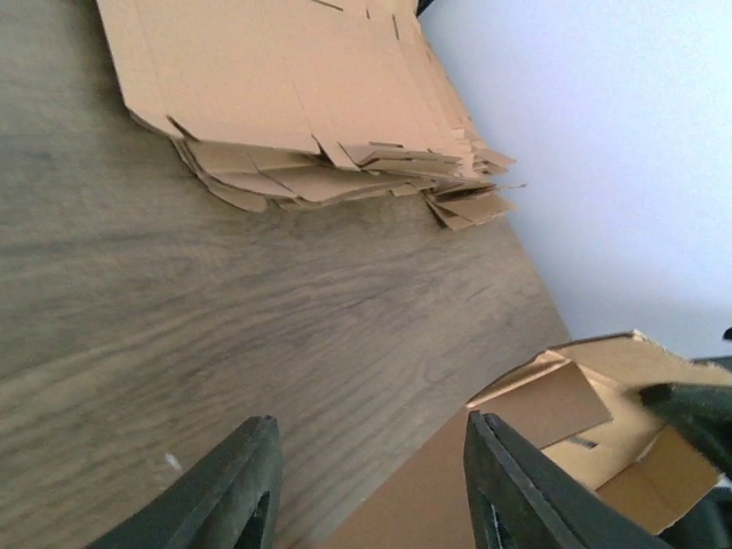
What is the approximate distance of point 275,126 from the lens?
383mm

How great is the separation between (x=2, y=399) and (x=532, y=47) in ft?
2.534

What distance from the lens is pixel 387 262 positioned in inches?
18.31

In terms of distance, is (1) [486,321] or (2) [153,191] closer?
(2) [153,191]

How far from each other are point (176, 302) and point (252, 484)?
0.780ft

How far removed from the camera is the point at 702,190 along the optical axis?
61.1cm

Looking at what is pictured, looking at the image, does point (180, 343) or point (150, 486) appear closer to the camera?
point (150, 486)

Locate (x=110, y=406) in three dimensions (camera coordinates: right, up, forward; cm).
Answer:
(-14.3, -7.0, 24.4)

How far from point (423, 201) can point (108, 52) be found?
0.360 meters

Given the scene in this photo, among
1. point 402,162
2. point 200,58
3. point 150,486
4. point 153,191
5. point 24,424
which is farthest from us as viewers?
point 402,162

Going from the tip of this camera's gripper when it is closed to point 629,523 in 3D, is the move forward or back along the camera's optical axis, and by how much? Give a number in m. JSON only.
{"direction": "back", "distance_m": 0.041}

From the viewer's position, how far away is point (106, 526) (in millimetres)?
221

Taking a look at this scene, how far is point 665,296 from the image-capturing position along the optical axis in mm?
666

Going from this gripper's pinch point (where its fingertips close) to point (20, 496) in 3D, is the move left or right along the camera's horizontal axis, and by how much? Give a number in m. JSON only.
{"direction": "left", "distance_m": 0.163}

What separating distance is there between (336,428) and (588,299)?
0.555m

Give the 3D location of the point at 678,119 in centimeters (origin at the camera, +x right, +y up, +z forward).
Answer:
(42.4, 21.8, 60.9)

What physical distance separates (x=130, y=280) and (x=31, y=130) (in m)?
0.112

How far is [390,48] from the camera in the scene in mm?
562

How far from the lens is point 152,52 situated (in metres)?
0.336

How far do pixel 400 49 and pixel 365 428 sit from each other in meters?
0.473

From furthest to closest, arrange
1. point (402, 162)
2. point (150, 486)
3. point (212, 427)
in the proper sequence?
1. point (402, 162)
2. point (212, 427)
3. point (150, 486)

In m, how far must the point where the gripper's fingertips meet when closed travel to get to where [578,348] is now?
0.077

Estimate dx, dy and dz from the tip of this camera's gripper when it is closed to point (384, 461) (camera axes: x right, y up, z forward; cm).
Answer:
(1.1, -11.1, 26.1)

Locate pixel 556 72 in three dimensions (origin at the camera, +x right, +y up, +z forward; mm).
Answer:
(287, 317, 685)

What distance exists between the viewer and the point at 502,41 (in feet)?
2.367

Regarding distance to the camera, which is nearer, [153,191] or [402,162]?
[153,191]

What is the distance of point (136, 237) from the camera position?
295 mm
